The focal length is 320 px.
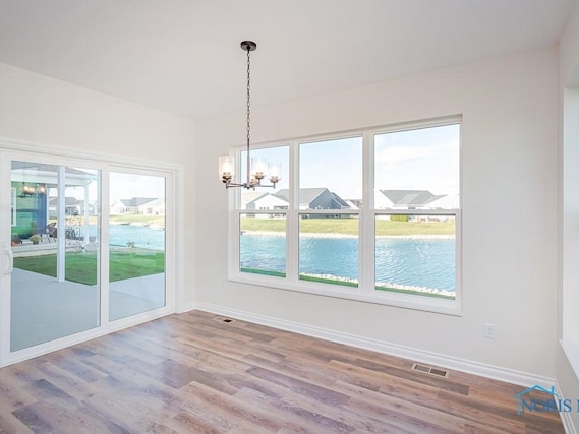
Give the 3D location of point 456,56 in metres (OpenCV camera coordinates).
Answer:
(1.49, -1.44, 2.82)

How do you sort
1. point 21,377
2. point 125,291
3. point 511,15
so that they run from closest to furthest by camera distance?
point 511,15
point 21,377
point 125,291

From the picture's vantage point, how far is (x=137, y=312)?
172 inches

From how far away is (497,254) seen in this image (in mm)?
2822

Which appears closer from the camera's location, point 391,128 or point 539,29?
point 539,29

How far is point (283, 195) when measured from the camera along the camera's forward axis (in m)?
4.28

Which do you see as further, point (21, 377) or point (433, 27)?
point (21, 377)

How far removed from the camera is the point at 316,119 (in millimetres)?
3827

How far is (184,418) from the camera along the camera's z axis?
2347 millimetres

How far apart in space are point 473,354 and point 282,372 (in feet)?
5.83

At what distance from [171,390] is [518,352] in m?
2.97

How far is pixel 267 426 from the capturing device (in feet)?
7.36

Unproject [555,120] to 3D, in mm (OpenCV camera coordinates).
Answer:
(2180, -793, 2565)

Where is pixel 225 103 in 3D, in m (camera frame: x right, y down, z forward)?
(-0.82, -1.47, 4.16)

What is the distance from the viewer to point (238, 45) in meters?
2.72

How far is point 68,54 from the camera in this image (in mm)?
2923

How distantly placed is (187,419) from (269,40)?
297 cm

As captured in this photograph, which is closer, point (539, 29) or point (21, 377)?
point (539, 29)

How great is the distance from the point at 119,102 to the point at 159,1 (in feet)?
7.27

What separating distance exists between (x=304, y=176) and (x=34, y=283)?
10.5 feet

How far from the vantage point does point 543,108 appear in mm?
2616

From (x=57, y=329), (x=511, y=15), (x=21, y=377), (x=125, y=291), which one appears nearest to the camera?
(x=511, y=15)

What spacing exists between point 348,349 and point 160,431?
1.98m
